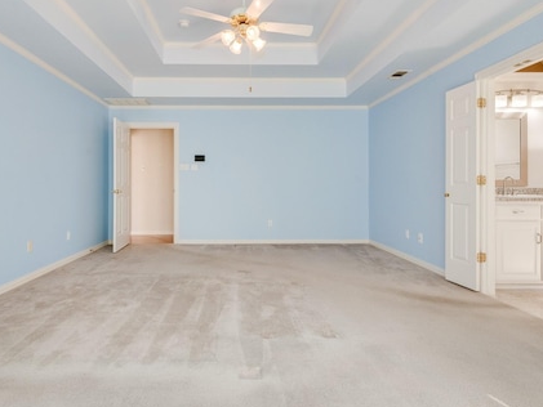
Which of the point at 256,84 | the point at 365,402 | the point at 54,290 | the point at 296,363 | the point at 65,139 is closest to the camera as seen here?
the point at 365,402

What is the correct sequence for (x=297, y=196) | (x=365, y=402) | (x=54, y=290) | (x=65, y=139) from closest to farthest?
(x=365, y=402) < (x=54, y=290) < (x=65, y=139) < (x=297, y=196)

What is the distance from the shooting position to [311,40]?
4318mm

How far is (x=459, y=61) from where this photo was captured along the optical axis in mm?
3781

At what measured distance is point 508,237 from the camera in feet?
12.3

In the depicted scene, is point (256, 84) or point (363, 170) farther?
point (363, 170)

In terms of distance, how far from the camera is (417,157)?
15.5 ft

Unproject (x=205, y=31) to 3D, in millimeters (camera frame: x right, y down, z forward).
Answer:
(-834, -2147, 3900)

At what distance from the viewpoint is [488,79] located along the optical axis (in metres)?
3.46

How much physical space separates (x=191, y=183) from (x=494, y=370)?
16.0 ft

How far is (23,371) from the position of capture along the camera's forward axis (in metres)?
1.80

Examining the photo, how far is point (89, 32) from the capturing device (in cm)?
338

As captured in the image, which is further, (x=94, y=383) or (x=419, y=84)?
(x=419, y=84)

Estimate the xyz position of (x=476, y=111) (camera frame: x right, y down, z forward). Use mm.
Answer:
(2063, -960, 3530)

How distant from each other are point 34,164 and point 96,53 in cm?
147

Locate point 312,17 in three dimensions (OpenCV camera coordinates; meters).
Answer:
(0.45, -2.15, 3.71)

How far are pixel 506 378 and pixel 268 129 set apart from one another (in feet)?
15.6

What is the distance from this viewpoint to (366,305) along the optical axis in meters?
3.08

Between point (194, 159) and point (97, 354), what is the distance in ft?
13.9

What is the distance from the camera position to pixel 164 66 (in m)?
4.43

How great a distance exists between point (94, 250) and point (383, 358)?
15.0 feet

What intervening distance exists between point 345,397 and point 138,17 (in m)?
3.59

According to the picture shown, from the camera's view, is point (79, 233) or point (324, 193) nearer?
point (79, 233)
